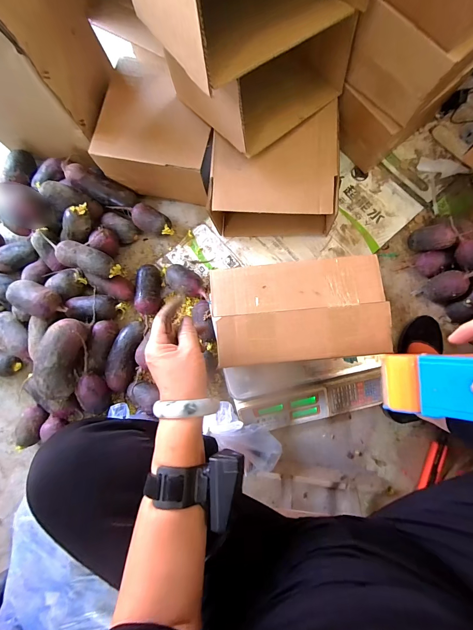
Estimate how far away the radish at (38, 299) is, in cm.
66.6
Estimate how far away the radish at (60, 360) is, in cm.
61.7
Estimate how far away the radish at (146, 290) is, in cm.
70.5
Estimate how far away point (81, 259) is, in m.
0.639
